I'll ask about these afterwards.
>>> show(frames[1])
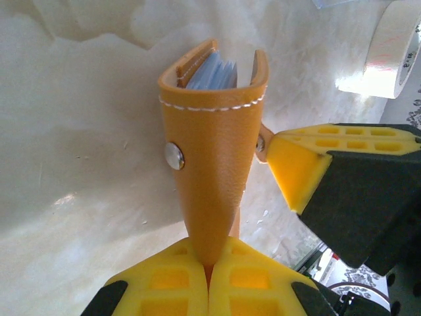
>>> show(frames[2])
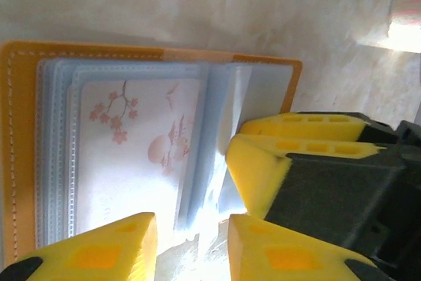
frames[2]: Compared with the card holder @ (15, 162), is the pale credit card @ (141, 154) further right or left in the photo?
right
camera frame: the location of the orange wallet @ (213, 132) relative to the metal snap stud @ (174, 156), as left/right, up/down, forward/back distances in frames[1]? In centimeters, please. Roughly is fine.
1 cm right, 1 cm up, 1 cm back
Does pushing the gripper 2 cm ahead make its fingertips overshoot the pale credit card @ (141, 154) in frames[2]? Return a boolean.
false
